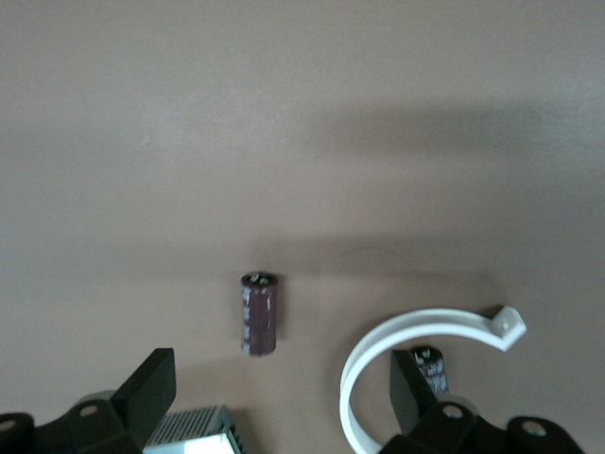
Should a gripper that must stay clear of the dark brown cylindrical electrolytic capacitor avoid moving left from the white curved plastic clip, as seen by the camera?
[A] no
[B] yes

B

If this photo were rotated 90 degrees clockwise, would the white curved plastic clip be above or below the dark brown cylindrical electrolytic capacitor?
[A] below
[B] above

A

